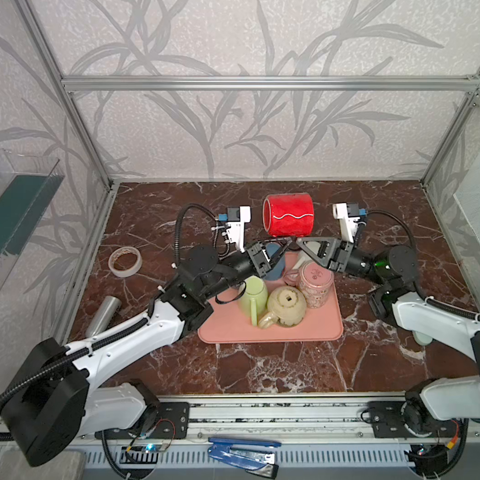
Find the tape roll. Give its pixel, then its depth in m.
(132, 271), 0.987 m
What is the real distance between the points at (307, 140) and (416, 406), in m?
0.810
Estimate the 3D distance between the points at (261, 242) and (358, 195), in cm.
67.2
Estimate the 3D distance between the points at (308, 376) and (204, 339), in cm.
27.4
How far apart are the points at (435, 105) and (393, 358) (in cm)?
76.8
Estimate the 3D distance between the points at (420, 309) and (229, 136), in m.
0.792
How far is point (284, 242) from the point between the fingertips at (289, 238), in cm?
1.5
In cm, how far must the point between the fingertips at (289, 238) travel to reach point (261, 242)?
6.9
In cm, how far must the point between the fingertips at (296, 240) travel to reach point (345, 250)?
10.2
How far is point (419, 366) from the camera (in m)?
0.835
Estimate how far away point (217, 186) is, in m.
1.232
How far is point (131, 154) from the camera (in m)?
1.190
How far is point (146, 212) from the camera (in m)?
1.150
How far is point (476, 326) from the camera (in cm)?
48.8
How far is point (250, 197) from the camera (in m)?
1.201
